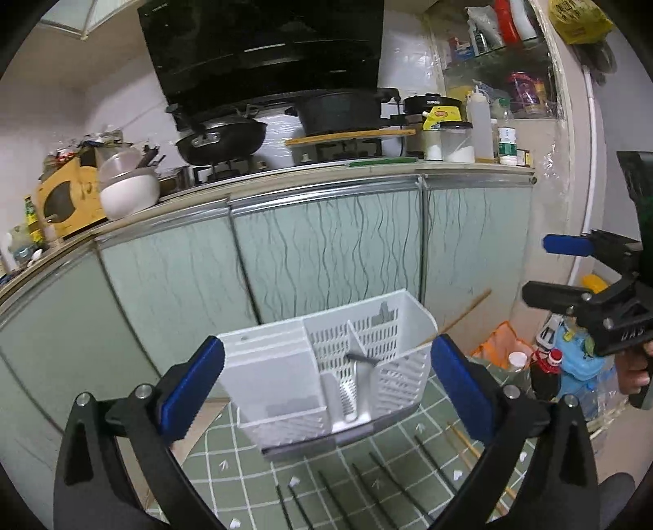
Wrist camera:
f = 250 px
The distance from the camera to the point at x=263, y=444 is 0.256 m.
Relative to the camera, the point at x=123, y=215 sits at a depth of 0.484 m.
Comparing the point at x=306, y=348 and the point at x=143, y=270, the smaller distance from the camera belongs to the point at x=306, y=348.
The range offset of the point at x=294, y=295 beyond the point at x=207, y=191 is 0.109 m.
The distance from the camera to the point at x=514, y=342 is 0.626 m.
